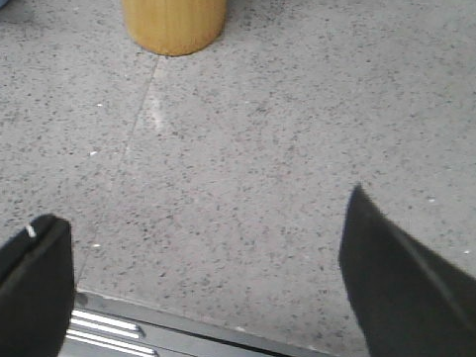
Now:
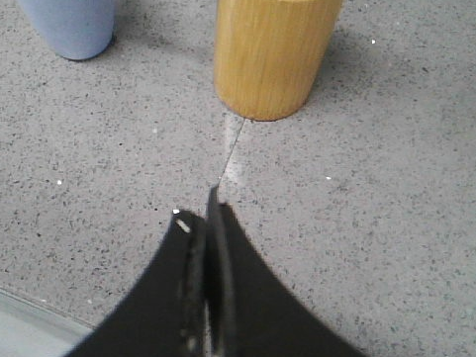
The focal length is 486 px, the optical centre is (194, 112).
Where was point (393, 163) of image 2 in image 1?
[309, 80]
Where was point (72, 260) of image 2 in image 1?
out of view
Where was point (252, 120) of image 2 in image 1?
[167, 56]
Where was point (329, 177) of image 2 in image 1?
[247, 101]
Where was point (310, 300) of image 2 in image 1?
[235, 218]
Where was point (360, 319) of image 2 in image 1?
[286, 229]
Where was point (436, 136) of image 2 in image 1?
[349, 51]
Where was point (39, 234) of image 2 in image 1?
out of view
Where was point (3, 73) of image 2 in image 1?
out of view
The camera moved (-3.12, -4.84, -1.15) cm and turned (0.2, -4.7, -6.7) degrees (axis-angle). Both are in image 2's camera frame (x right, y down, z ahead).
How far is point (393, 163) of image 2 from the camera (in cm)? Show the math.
Match in image 1: (309, 80)
Lens distortion: small
Corrected for the turn = (309, 80) rotated by (-0.2, 4.7, 6.7) degrees = (355, 97)
Parallax in y = 97 − 163 = -66 px
Pixels from centre = 97 − 112 = -15 px
Depth = (focal length × move down − pixels from centre × move ahead) ÷ parallax = (486 × (-4.84) − (-15) × (-1.15)) ÷ (-66) = (-2352.24 − 17.25) ÷ (-66) = -2369.49 ÷ (-66) = 35.9 cm
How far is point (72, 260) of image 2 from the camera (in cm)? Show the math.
Match in image 1: out of view, so can't triangulate
Depth ≈ 32.8 cm
